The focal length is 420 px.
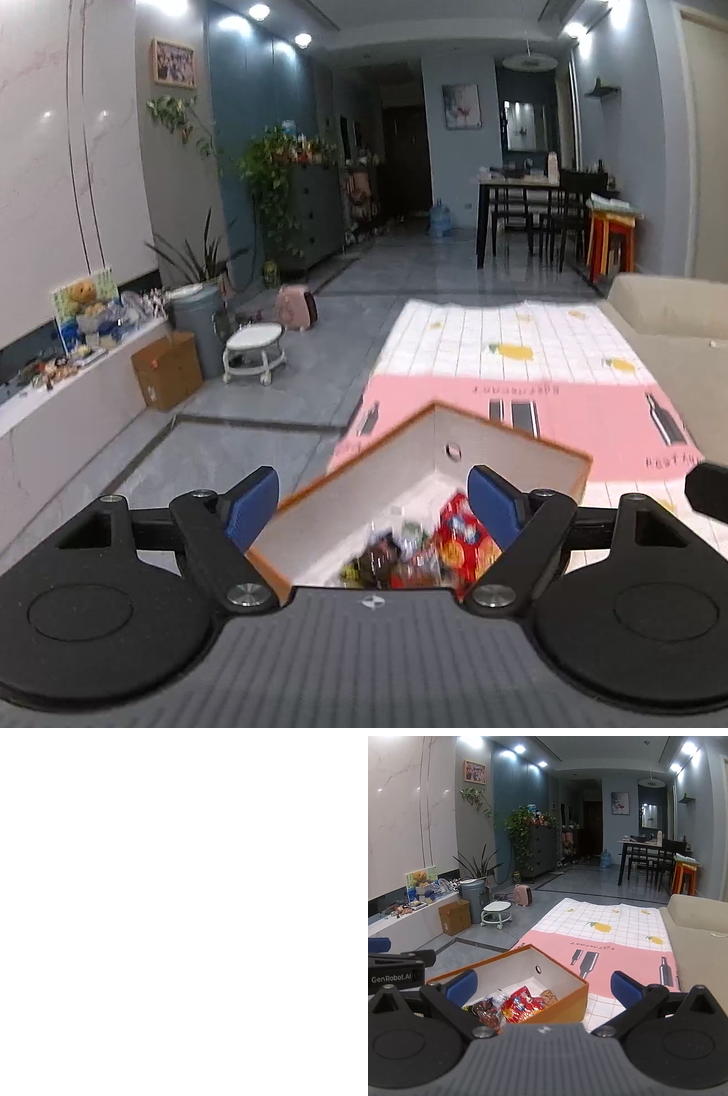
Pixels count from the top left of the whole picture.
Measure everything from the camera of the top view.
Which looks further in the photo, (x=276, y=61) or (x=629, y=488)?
(x=276, y=61)

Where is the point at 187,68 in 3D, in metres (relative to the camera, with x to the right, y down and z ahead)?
(-1.101, -1.843, 1.949)

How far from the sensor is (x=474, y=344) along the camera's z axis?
0.924m

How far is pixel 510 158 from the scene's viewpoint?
4.547 metres

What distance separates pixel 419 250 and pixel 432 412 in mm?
3855

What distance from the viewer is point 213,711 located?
3.4 centimetres

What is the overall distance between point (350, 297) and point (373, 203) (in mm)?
3083

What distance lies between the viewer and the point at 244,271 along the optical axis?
2929 millimetres

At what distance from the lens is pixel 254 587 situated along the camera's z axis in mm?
61

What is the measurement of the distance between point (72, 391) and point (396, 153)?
543.5cm

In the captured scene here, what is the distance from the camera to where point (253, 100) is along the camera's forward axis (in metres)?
2.742

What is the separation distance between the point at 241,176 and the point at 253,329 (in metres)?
1.506

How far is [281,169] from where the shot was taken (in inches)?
110.33

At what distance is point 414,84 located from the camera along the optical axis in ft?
16.250

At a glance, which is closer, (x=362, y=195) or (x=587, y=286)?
(x=587, y=286)

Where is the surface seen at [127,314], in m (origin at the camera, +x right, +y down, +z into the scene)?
(-1.055, -0.224, 1.649)

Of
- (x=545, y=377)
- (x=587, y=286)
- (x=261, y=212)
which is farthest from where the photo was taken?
(x=261, y=212)
